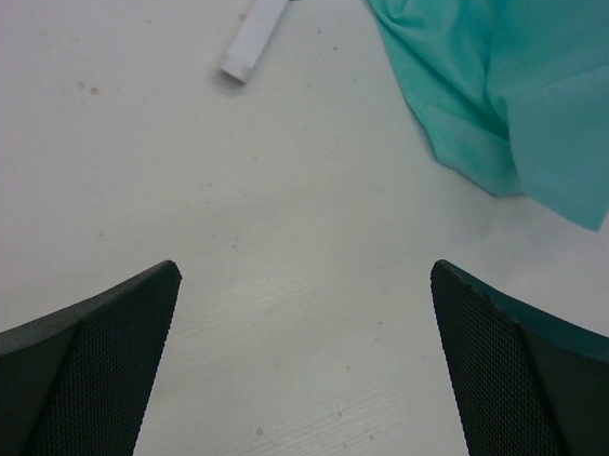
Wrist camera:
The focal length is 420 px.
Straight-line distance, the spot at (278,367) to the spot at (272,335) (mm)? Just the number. 26
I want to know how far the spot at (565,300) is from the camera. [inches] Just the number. 18.0
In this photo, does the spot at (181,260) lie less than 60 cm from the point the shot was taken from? yep
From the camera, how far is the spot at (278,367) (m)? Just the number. 0.335
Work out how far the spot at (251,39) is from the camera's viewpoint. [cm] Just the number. 42.4
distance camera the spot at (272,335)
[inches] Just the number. 13.5
